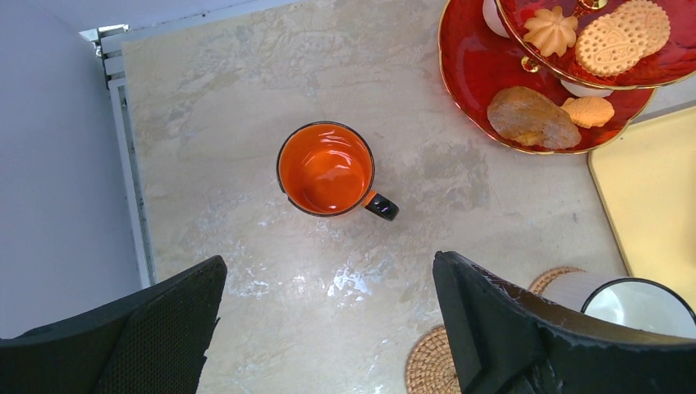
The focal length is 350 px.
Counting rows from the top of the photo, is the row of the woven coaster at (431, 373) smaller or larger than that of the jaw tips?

larger

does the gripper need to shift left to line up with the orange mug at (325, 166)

yes

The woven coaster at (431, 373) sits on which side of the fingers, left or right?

right

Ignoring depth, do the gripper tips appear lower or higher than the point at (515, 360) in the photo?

higher

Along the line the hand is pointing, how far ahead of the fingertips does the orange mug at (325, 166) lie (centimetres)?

21.8cm

